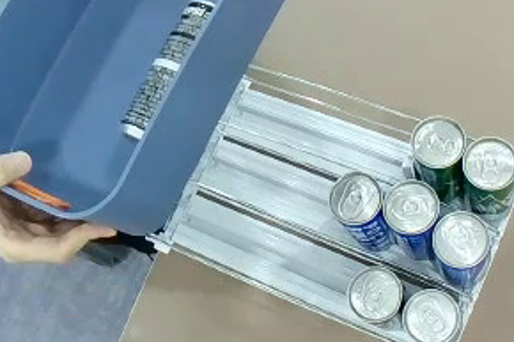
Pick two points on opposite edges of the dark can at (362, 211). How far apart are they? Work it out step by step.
Physical span ≈ 4.2 cm
Edge pixels: (337, 218), (382, 207)
Apparent span = √((382 − 337)² + (218 − 207)²) = 46 px
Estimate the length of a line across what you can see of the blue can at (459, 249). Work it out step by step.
Physical span ≈ 4.7 cm
Edge pixels: (435, 249), (488, 249)
Apparent span = 488 − 435 = 53 px
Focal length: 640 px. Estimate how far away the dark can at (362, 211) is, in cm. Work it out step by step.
Distance = focal length × physical span ÷ apparent span = 640 × 4.2 ÷ 46 = 58.4 cm
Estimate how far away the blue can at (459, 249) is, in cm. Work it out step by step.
Distance = focal length × physical span ÷ apparent span = 640 × 4.7 ÷ 53 = 56.8 cm
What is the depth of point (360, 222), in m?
0.581
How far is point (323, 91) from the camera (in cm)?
77.4
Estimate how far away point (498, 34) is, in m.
0.739
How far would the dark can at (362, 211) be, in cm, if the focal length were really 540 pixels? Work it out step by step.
Distance = focal length × physical span ÷ apparent span = 540 × 4.2 ÷ 46 = 49.3 cm
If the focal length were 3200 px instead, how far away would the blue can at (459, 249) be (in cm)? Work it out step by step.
Distance = focal length × physical span ÷ apparent span = 3200 × 4.7 ÷ 53 = 283.8 cm
